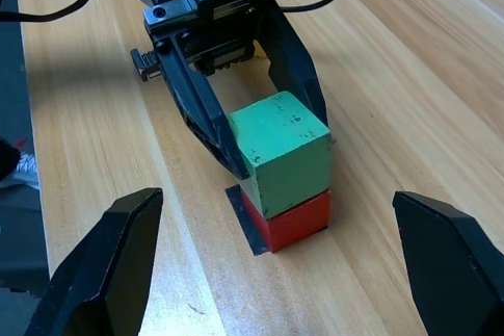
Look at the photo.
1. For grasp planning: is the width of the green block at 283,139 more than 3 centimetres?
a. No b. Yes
b.
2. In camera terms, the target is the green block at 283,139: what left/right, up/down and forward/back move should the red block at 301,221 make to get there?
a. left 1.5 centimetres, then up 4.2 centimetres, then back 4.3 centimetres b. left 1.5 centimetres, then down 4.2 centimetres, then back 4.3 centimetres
a.
